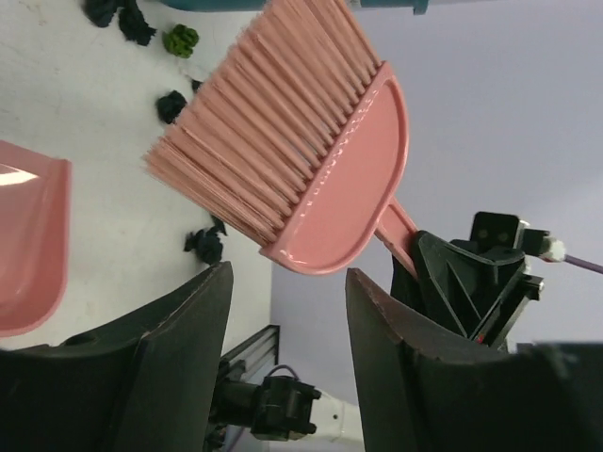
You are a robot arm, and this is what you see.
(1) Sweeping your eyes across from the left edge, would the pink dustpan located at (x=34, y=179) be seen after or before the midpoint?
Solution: before
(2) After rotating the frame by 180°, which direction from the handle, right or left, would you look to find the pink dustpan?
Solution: right
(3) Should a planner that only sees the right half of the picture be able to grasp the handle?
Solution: yes
